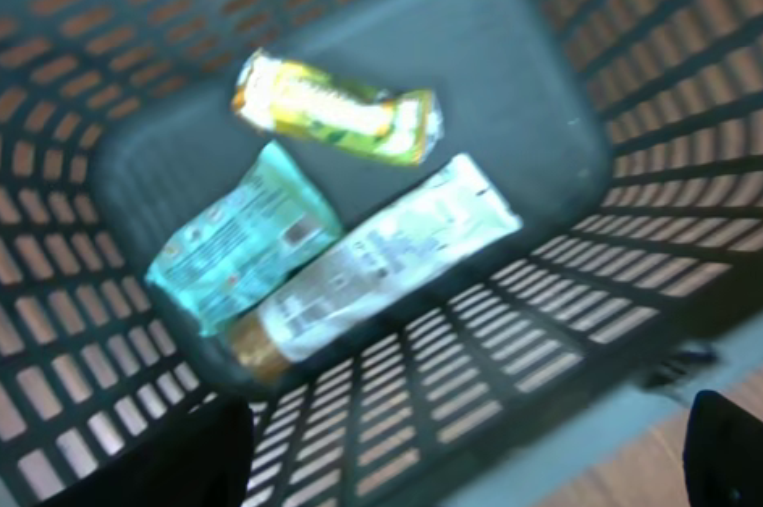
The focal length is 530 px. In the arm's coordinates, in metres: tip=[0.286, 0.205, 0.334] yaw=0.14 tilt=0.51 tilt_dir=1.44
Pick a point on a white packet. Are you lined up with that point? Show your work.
White packet: at (385, 259)
Going straight down, the gripper lands at: (397, 296)
Error right in the image ≈ -0.009 m
Error up in the image ≈ 0.027 m
Image right, in the arm's axes = (cos(yaw), sin(yaw)) = (cos(0.14), sin(0.14)) = (0.990, 0.140)
Image up, in the arm's axes = (-sin(yaw), cos(yaw)) = (-0.140, 0.990)
Move = error right × image right + error up × image up = -0.009 × (0.990, 0.140) + 0.027 × (-0.140, 0.990) = (-0.013, 0.025) m
New position = tip + move = (0.286, 0.205) + (-0.013, 0.025) = (0.273, 0.230) m
Length of the move = √((-0.013)² + 0.025²) = 0.028 m
Lined up (within 0.02 m)? 0.028 ≥ 0.02, so no
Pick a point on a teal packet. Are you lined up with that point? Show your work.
Teal packet: at (244, 234)
Going straight down, the gripper lands at: (397, 296)
Error right in the image ≈ -0.109 m
Error up in the image ≈ 0.043 m
Image right, in the arm's axes = (cos(yaw), sin(yaw)) = (cos(0.14), sin(0.14)) = (0.990, 0.140)
Image up, in the arm's axes = (-sin(yaw), cos(yaw)) = (-0.140, 0.990)
Move = error right × image right + error up × image up = -0.109 × (0.990, 0.140) + 0.043 × (-0.140, 0.990) = (-0.114, 0.027) m
New position = tip + move = (0.286, 0.205) + (-0.114, 0.027) = (0.172, 0.232) m
Length of the move = √((-0.114)² + 0.027²) = 0.117 m
Lined up (within 0.02 m)? 0.117 ≥ 0.02, so no
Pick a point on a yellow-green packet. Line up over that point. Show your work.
Yellow-green packet: at (337, 105)
Going straight down, the gripper lands at: (397, 296)
Error right in the image ≈ -0.043 m
Error up in the image ≈ 0.129 m
Image right, in the arm's axes = (cos(yaw), sin(yaw)) = (cos(0.14), sin(0.14)) = (0.990, 0.140)
Image up, in the arm's axes = (-sin(yaw), cos(yaw)) = (-0.140, 0.990)
Move = error right × image right + error up × image up = -0.043 × (0.990, 0.140) + 0.129 × (-0.140, 0.990) = (-0.061, 0.122) m
New position = tip + move = (0.286, 0.205) + (-0.061, 0.122) = (0.225, 0.327) m
Length of the move = √((-0.061)² + 0.122²) = 0.136 m
Lined up before the move (within 0.02 m)? 0.136 ≥ 0.02, so no
